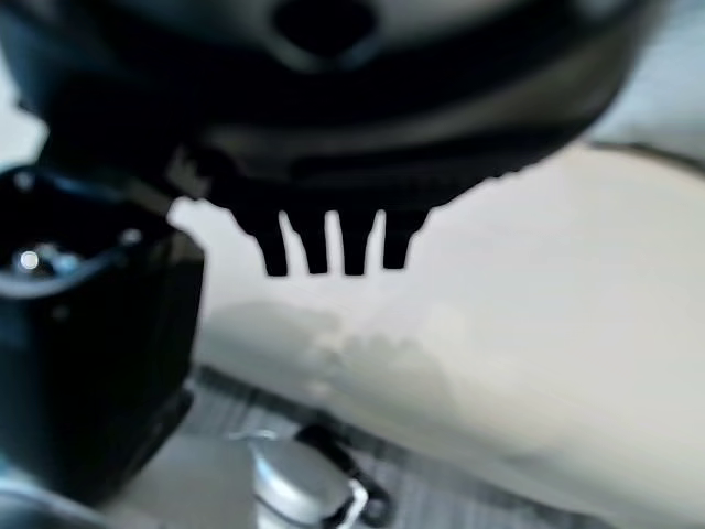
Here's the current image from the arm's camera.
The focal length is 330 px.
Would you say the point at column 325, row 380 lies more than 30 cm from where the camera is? yes
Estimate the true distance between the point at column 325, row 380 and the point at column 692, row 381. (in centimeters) roughly 39.7 cm
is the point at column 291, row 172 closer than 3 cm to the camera no
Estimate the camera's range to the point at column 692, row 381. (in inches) roughly 13.9 in
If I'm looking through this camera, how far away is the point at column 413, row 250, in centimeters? roughly 38.1 cm
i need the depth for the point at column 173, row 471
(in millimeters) roughly 129 mm
